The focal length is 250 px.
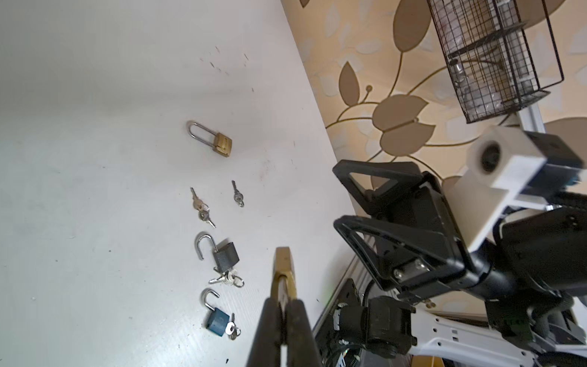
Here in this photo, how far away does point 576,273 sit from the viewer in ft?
0.637

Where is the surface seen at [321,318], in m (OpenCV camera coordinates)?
(0.055, 0.249, 0.507)

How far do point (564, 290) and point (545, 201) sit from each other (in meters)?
0.097

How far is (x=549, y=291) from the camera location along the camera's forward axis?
0.218 meters

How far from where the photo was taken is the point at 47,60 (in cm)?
24.3

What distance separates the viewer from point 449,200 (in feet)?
0.747

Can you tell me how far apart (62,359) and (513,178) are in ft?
1.231

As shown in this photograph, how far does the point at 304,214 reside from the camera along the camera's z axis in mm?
532

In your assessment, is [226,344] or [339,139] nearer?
[226,344]

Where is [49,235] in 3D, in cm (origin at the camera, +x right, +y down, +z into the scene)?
(-22.5, 4.4, 22.4)

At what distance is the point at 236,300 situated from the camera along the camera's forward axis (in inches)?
14.35

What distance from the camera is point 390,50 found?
61.5 centimetres

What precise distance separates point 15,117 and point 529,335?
20.15 inches

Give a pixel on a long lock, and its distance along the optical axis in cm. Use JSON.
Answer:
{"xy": [213, 138], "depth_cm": 38.7}

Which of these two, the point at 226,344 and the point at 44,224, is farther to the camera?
the point at 226,344

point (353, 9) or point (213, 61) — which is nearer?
point (213, 61)

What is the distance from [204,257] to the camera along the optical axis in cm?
33.9

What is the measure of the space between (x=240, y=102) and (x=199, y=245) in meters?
0.247
